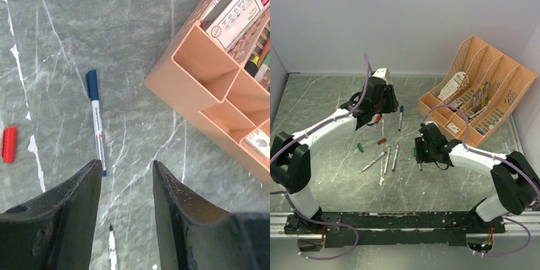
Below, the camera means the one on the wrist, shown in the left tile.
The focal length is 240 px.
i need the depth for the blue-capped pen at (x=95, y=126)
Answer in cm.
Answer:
31.9 centimetres
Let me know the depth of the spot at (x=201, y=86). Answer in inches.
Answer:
11.4 inches
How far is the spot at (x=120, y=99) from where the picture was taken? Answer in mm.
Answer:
344 millimetres
